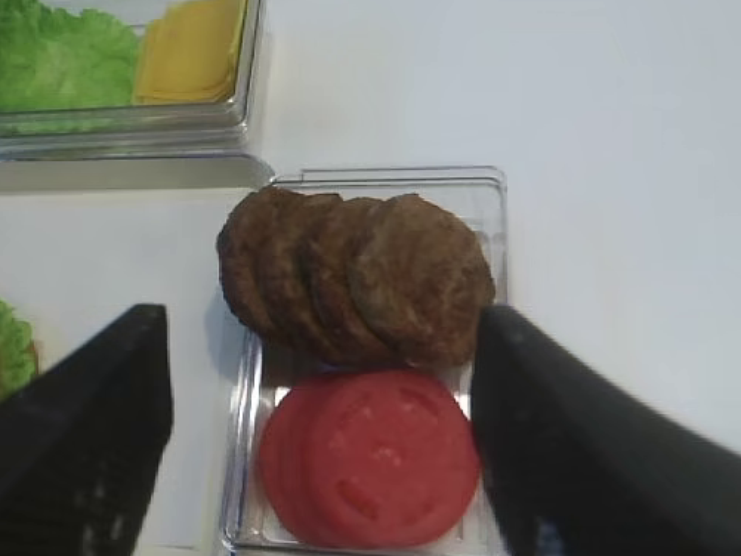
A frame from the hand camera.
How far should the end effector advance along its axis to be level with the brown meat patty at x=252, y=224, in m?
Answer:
0.238 m
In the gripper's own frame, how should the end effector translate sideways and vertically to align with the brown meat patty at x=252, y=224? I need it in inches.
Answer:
Left by 1.4 in / down by 3.0 in
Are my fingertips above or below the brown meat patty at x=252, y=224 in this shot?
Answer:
Below
